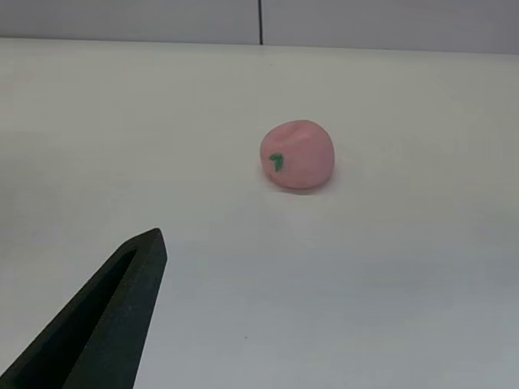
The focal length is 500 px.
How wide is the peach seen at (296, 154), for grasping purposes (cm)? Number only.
6.3

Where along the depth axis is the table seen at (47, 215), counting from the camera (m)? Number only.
0.398

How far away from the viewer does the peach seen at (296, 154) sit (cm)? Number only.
40.8

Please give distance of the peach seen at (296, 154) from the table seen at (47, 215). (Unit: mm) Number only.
208

